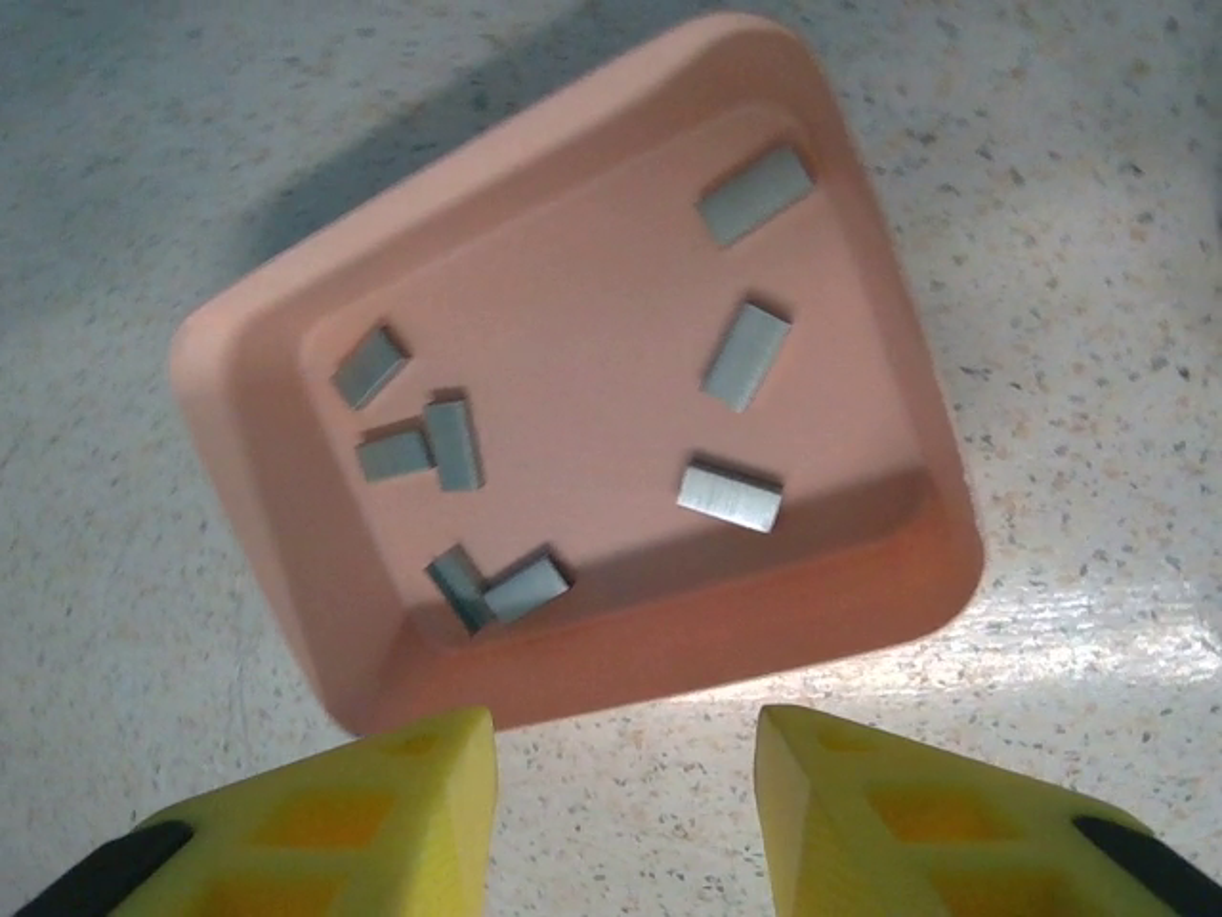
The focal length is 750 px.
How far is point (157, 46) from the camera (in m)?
0.224
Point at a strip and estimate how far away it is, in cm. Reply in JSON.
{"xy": [736, 497], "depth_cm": 19.9}
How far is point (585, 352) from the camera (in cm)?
20.4
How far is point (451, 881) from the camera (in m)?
0.073
